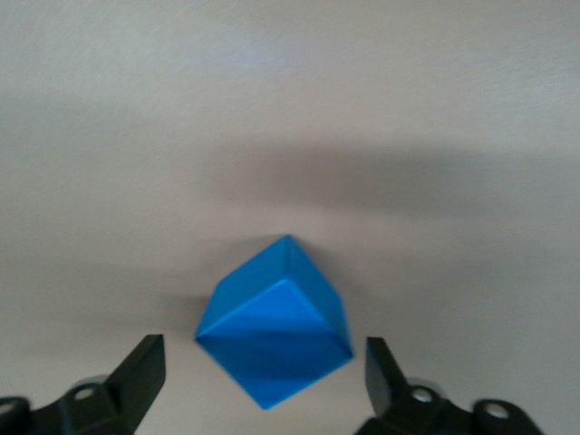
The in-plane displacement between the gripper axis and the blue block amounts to 3 mm right and 19 mm up.
